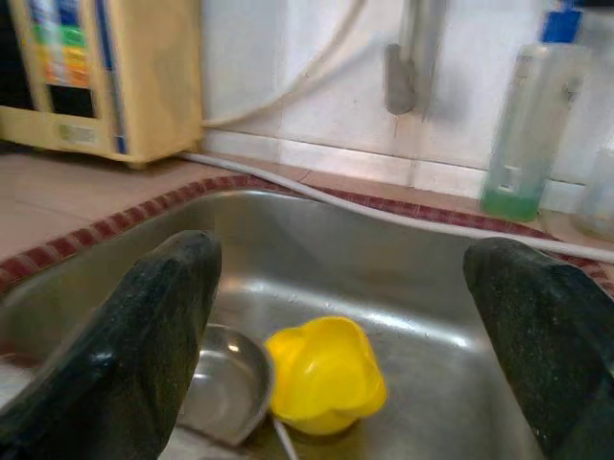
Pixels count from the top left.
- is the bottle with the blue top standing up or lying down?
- it's standing upright.
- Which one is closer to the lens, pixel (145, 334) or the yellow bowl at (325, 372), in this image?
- pixel (145, 334)
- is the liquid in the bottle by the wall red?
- no, it's green
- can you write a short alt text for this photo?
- a gripper's two dark fingers reach over a metal sink holding a small yellow bowl and a round metal utensil.
